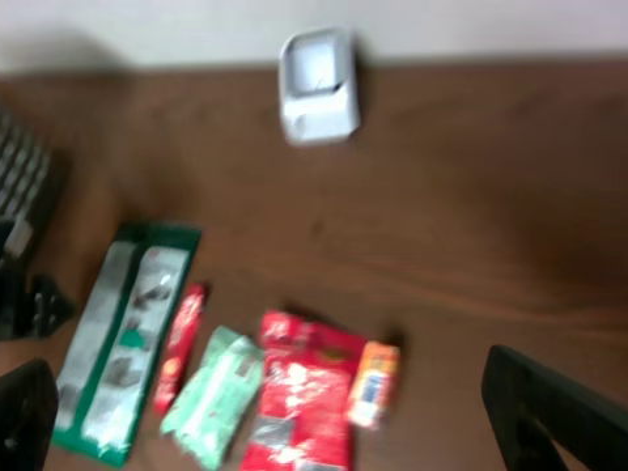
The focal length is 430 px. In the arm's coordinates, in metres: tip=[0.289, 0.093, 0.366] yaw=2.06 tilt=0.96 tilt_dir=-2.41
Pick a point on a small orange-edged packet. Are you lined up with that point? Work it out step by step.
Small orange-edged packet: pixel (366, 404)
Going straight down, the gripper lands at: (386, 446)
Error right in the image ≈ -0.010 m
Error up in the image ≈ 0.032 m
Image right, in the arm's axes = (cos(yaw), sin(yaw)) = (cos(2.06), sin(2.06)) = (-0.470, 0.883)
Image up, in the arm's axes = (-sin(yaw), cos(yaw)) = (-0.883, -0.470)
Move = error right × image right + error up × image up = -0.010 × (-0.470, 0.883) + 0.032 × (-0.883, -0.470) = (-0.024, -0.024) m
Target = tip + move = (0.289, 0.093) + (-0.024, -0.024) = (0.265, 0.069) m
Distance to move = √((-0.024)² + (-0.024)²) = 0.034 m
Lined up (within 0.02 m)? 0.034 ≥ 0.02, so no
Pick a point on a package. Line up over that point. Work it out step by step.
Package: pixel (202, 420)
Going straight down, the gripper lands at: (386, 446)
Error right in the image ≈ -0.186 m
Error up in the image ≈ 0.024 m
Image right, in the arm's axes = (cos(yaw), sin(yaw)) = (cos(2.06), sin(2.06)) = (-0.470, 0.883)
Image up, in the arm's axes = (-sin(yaw), cos(yaw)) = (-0.883, -0.470)
Move = error right × image right + error up × image up = -0.186 × (-0.470, 0.883) + 0.024 × (-0.883, -0.470) = (0.066, -0.176) m
Target = tip + move = (0.289, 0.093) + (0.066, -0.176) = (0.355, -0.083) m
Distance to move = √(0.066² + (-0.176)²) = 0.188 m
Lined up to begin with (within 0.02 m)? 0.188 ≥ 0.02, so no
